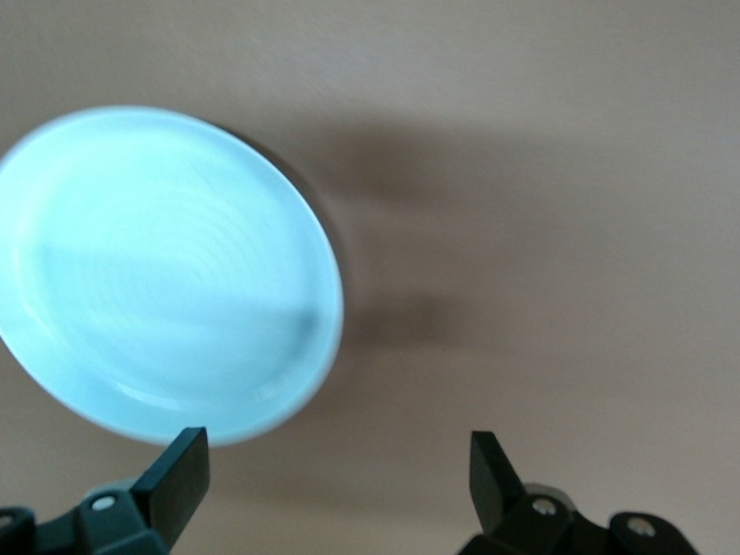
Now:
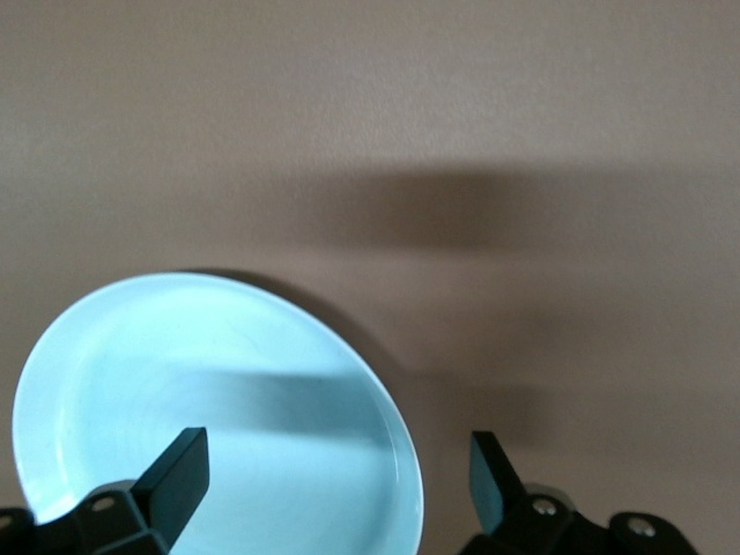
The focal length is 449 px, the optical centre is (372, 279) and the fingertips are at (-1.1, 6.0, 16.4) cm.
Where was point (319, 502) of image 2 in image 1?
[257, 318]
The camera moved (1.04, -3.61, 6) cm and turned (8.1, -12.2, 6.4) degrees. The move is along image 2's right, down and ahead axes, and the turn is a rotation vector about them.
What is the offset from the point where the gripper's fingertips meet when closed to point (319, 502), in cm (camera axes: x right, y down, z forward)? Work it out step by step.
In image 1: (257, 318)
Lens distortion: small
Without the rotation = (257, 318) rotated by (-8.1, 12.2, -6.4) degrees = (362, 388)
Shift in y = 388 - 502 = -114 px
Pixels from centre = 388 - 279 = 109 px
Depth = (focal length × move down - pixels from centre × move ahead) / shift = (449 × (-3.61) - 109 × 6) / (-114) = (-1620.89 - 654) / (-114) = -2274.89 / (-114) = 20.0 cm
Right of the camera = (x - centre x) × depth / focal length = (319 - 372) × 20.0 / 449 = -2.4 cm
Down from the camera = (y - centre y) × depth / focal length = (502 - 279) × 20.0 / 449 = 9.9 cm
From the fingertips = (right, down, depth) - fingertips = (-2.4, 9.9, 20.0) - (-1.1, 6.0, 16.4) = (-1.3, 3.9, 3.6) cm
Is that point where the fingertips would close? no
